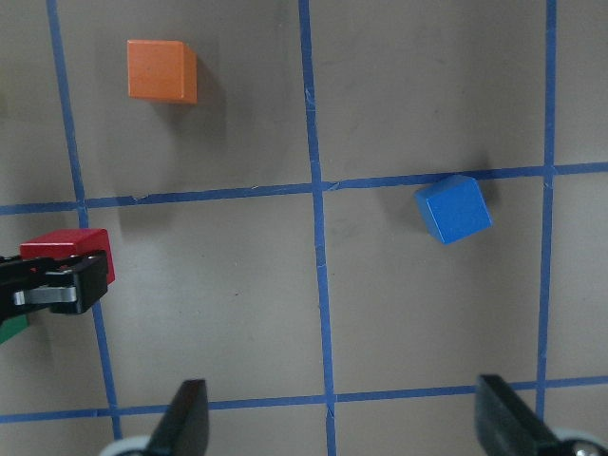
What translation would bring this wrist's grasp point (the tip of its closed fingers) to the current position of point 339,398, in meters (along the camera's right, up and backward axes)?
(0.026, -0.134, -0.335)

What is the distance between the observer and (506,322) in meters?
0.478

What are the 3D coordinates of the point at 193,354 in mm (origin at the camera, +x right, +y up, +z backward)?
(-124, -140, -486)

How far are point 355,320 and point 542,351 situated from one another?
8.24 inches

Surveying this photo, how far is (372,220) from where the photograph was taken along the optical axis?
18.04 inches

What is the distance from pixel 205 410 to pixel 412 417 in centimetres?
41.4

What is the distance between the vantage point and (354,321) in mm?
479

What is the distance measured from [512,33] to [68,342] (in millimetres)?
559

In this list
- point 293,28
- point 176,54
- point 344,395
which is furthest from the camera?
point 344,395

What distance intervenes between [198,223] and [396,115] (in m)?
0.230

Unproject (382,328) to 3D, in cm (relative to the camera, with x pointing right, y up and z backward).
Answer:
(8.3, -10.9, -48.0)

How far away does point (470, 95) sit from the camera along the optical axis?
43.5 centimetres

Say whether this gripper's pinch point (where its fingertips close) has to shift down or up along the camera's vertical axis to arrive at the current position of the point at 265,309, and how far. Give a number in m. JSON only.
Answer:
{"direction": "down", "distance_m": 0.030}

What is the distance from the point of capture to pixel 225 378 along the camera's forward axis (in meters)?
0.492

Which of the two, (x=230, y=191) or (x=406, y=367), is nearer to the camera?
(x=230, y=191)

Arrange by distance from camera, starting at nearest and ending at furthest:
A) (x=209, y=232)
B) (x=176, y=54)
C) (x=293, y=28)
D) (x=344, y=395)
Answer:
1. (x=176, y=54)
2. (x=293, y=28)
3. (x=209, y=232)
4. (x=344, y=395)

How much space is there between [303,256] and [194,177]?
0.139 metres

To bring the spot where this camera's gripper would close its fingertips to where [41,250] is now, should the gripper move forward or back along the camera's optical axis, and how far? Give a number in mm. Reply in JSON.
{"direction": "forward", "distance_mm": 187}

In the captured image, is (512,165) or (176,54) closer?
(176,54)

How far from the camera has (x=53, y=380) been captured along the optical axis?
49.3 centimetres

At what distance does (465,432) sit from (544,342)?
0.447 ft

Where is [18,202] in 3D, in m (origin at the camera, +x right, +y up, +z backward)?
(-0.297, 0.026, -0.456)

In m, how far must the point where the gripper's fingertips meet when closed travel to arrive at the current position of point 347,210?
0.307

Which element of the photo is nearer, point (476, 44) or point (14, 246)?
point (476, 44)

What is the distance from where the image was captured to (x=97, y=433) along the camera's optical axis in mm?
505

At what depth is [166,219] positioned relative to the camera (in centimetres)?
45.8

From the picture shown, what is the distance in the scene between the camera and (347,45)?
0.426 metres
